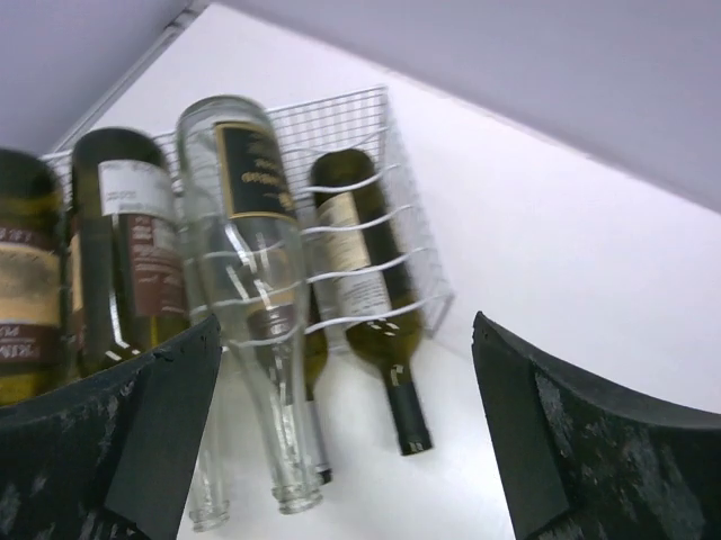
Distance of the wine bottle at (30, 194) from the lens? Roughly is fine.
33 cm
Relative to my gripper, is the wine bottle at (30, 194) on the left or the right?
left
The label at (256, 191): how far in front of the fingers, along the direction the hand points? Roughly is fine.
16 cm
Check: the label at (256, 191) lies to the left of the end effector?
yep
